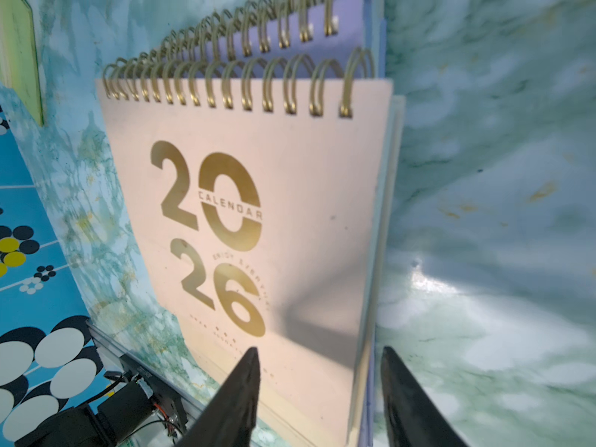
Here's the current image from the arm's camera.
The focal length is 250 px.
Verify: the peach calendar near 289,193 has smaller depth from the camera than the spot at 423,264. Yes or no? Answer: Yes
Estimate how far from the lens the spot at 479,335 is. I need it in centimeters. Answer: Approximately 10.7 cm
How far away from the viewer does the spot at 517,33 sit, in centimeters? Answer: Approximately 7.5 cm
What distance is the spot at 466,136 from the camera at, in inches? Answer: Approximately 3.5 in
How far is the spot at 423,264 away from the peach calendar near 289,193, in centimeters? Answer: Approximately 7.5 cm
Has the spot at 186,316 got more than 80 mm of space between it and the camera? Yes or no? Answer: Yes
